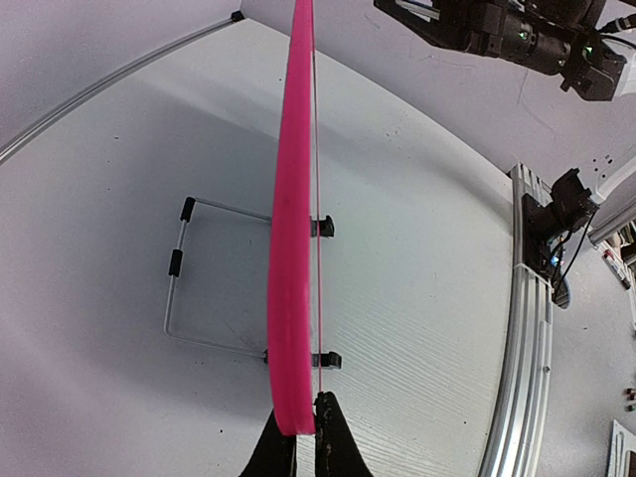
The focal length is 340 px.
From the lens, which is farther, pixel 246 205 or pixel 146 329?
pixel 246 205

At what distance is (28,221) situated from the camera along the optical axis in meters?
0.29

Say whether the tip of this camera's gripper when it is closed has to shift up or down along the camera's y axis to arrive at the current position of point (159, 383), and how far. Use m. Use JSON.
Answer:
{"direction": "down", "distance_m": 0.083}

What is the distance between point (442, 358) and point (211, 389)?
26.9 centimetres

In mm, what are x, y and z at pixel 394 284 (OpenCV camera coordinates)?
(104, 64, 404)

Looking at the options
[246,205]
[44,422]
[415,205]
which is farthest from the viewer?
[415,205]

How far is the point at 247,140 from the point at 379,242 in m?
0.22

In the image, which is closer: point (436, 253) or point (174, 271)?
point (174, 271)

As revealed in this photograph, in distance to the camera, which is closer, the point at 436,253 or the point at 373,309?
the point at 373,309

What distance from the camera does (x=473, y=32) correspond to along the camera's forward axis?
23.0 cm

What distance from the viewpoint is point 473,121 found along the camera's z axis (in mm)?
661

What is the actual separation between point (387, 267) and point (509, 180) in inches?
17.91

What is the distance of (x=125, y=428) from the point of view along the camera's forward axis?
0.754 ft

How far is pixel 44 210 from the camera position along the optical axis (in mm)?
299

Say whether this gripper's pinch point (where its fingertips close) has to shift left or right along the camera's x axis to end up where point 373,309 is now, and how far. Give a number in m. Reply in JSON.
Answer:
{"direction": "right", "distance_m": 0.072}

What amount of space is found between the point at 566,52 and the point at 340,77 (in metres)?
0.46

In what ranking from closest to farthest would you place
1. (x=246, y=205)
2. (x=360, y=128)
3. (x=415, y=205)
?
(x=246, y=205) → (x=415, y=205) → (x=360, y=128)

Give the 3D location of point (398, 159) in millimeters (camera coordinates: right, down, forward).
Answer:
(149, -121, 541)

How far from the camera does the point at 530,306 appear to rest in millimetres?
458

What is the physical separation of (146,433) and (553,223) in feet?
2.23

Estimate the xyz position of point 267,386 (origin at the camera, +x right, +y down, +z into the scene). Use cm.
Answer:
(-3.9, 14.4, 29.4)

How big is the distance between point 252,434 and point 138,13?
61.5cm

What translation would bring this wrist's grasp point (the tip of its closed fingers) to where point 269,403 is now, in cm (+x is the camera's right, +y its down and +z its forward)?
(-3.7, 10.8, 19.2)

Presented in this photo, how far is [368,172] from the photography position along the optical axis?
49.6 cm

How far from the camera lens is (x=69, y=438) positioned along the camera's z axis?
0.20 meters

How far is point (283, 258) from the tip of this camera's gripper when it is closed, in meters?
0.06

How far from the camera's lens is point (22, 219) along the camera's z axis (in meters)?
0.28
